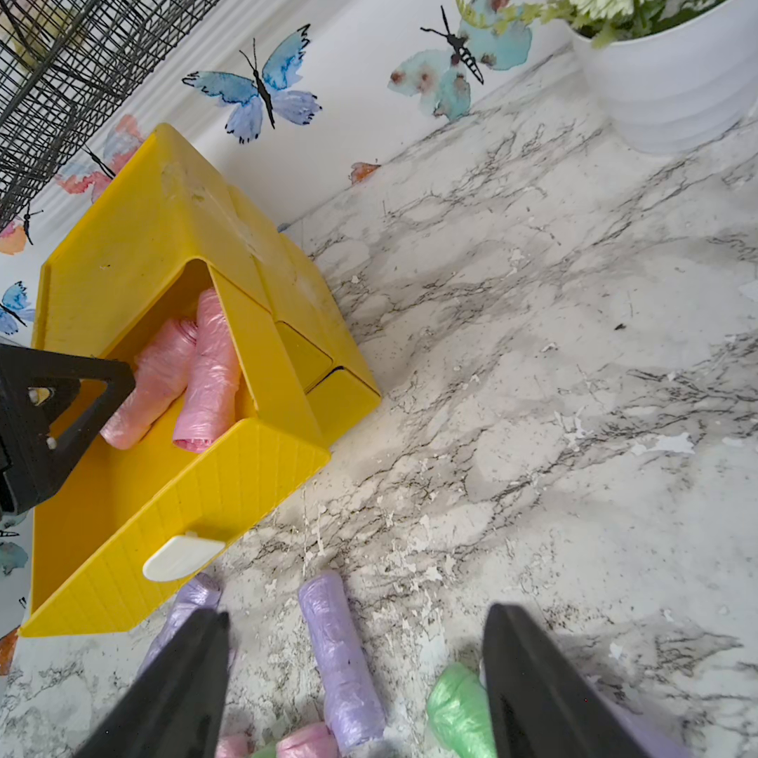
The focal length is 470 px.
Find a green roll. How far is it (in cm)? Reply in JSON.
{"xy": [459, 700], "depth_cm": 28.4}
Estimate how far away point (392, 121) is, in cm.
54.3
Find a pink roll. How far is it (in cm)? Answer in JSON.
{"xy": [164, 361], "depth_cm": 32.9}
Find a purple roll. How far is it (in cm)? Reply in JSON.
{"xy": [356, 715], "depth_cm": 31.6}
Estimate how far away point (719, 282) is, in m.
0.320
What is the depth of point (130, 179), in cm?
40.4
